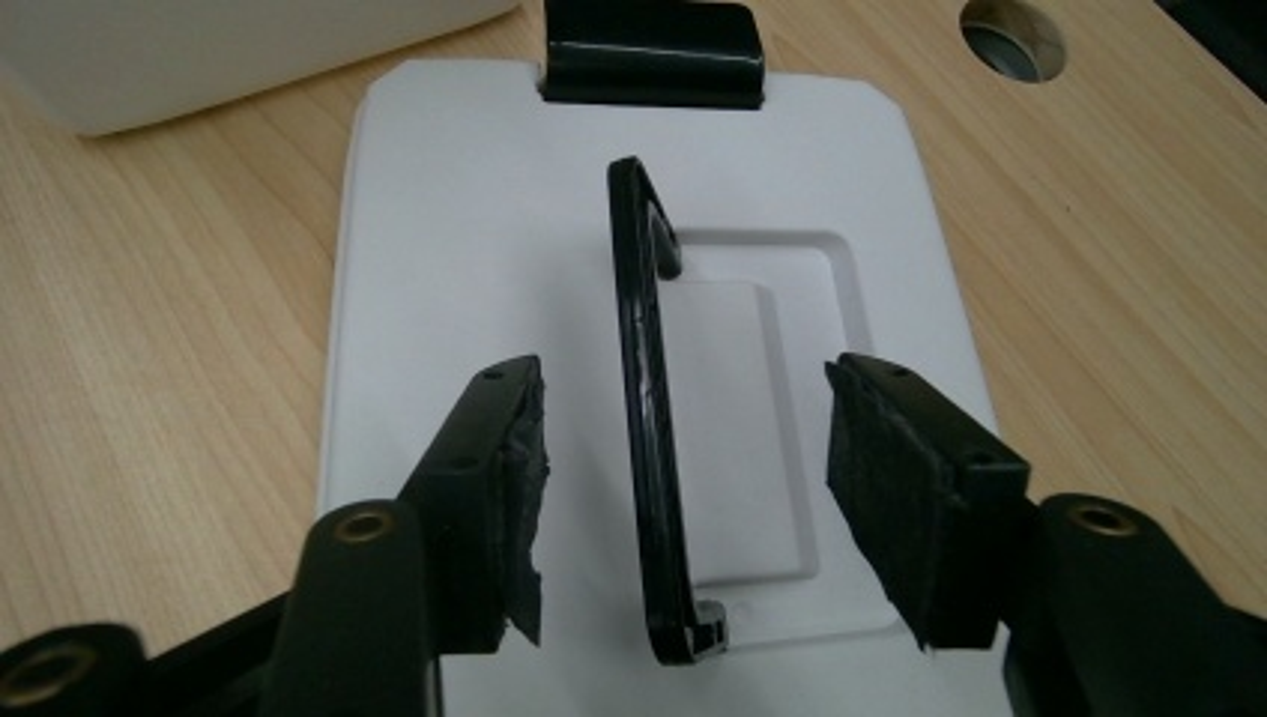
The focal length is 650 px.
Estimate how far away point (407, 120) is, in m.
0.19
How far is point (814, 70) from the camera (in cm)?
24.8
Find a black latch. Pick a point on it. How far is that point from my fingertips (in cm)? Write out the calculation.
Where the fingertips would meet: at (683, 396), depth ≈ 11.2 cm
Black latch: at (652, 52), depth ≈ 19.1 cm
Forward = object depth − fingertip depth = 19.1 − 11.2 = 7.9 cm
Right of the fingertips ≈ -0.3 cm
Down from the fingertips ≈ -9.7 cm
Total distance = √(forward² + right² + down²) = √(7.9² + (-0.3)² + (-9.7)²) = 12.5 cm
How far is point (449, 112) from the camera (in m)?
0.19
